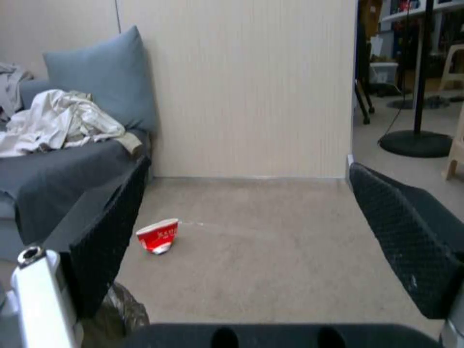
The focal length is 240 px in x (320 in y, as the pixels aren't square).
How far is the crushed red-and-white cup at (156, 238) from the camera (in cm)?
89.7
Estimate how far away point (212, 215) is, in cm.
110.8
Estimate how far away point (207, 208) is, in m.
1.174
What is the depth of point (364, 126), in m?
2.068
